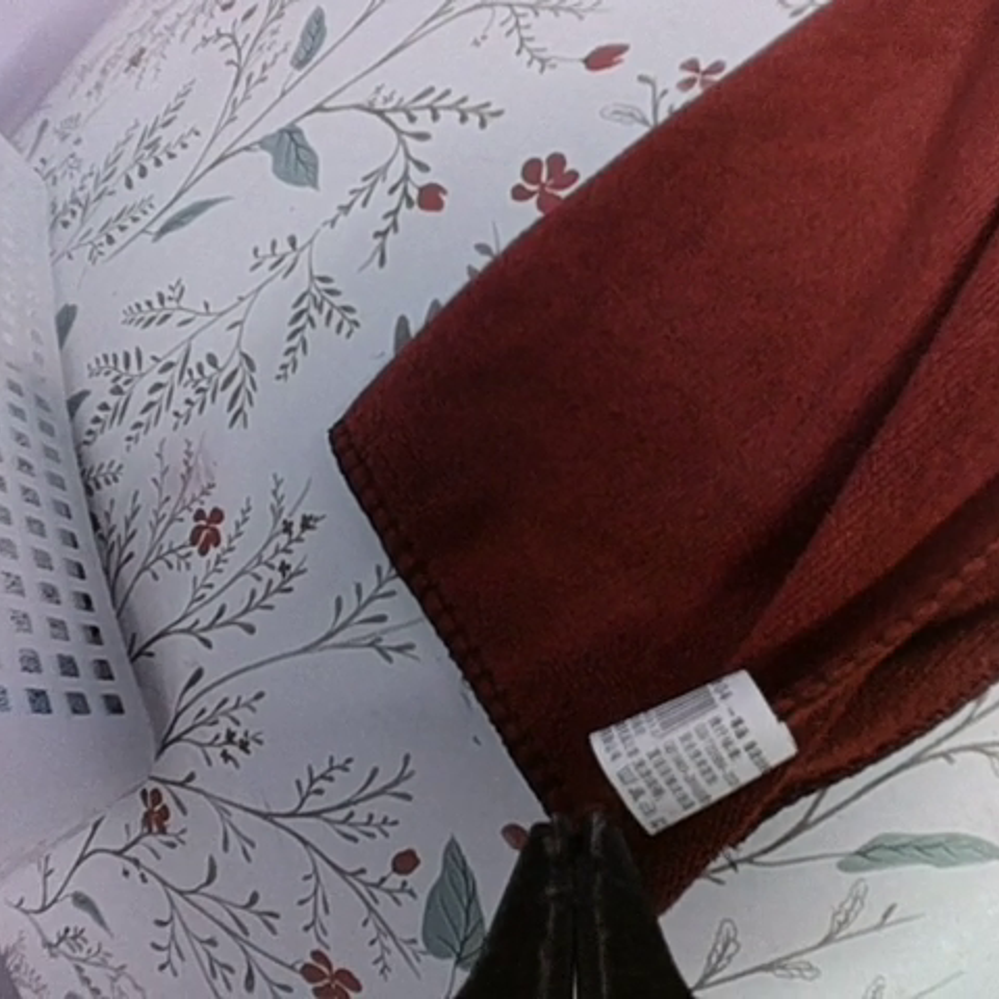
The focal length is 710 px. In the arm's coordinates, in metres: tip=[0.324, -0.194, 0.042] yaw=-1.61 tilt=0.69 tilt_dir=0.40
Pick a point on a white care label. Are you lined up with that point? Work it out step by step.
White care label: pixel (687, 758)
Going straight down, the gripper lands at: (574, 849)
Error right in the image: about 0.016 m
Error up in the image: about 0.013 m
Image right, in the arm's axes = (cos(yaw), sin(yaw)) = (cos(-1.61), sin(-1.61)) = (-0.039, -0.999)
Image up, in the arm's axes = (-sin(yaw), cos(yaw)) = (0.999, -0.039)
Move = error right * image right + error up * image up = 0.016 * (-0.039, -0.999) + 0.013 * (0.999, -0.039) = (0.012, -0.016) m
New position = tip + move = (0.324, -0.194) + (0.012, -0.016) = (0.336, -0.210) m
Length of the move = sqrt(0.012^2 + (-0.016)^2) = 0.02000 m
Lined up (within 0.02 m)? 0.02000 >= 0.02, so no
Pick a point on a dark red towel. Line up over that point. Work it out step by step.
Dark red towel: pixel (839, 390)
Going straight down, the gripper lands at: (574, 849)
Error right in the image: about 0.040 m
Error up in the image: about 0.073 m
Image right, in the arm's axes = (cos(yaw), sin(yaw)) = (cos(-1.61), sin(-1.61)) = (-0.039, -0.999)
Image up, in the arm's axes = (-sin(yaw), cos(yaw)) = (0.999, -0.039)
Move = error right * image right + error up * image up = 0.040 * (-0.039, -0.999) + 0.073 * (0.999, -0.039) = (0.071, -0.043) m
New position = tip + move = (0.324, -0.194) + (0.071, -0.043) = (0.395, -0.237) m
Length of the move = sqrt(0.071^2 + (-0.043)^2) = 0.083 m
Lined up before moving (within 0.02 m)? 0.083 >= 0.02, so no
